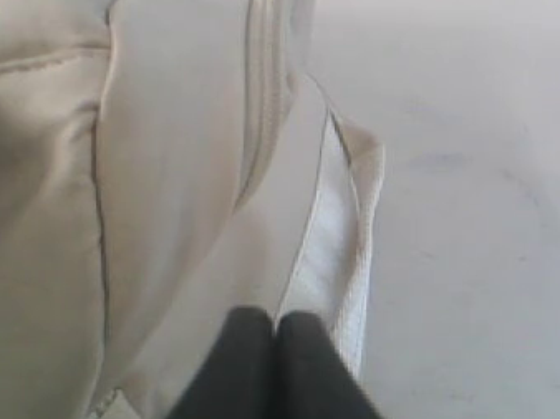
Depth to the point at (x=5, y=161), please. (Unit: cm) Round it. around 19 cm
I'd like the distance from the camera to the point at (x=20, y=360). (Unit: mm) around 181 mm
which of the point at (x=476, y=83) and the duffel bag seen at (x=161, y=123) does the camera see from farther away the point at (x=476, y=83)
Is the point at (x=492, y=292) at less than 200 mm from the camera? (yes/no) no
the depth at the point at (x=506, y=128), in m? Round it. around 0.45 m
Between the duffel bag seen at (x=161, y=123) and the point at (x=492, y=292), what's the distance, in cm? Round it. around 22 cm
